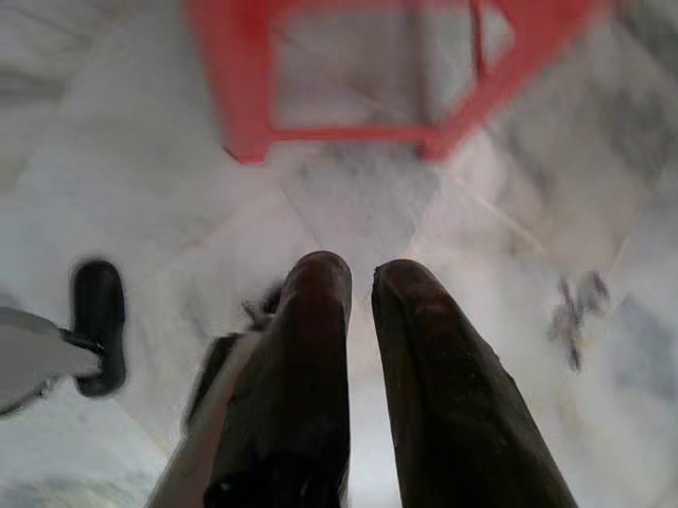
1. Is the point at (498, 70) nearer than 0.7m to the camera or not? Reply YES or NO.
YES
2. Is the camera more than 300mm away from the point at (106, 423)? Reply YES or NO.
YES
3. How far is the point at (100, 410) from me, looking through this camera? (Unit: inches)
24.5
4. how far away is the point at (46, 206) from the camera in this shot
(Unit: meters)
0.611
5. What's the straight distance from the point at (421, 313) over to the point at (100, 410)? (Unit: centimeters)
69.3
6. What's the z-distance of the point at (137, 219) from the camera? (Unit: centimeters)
61.8
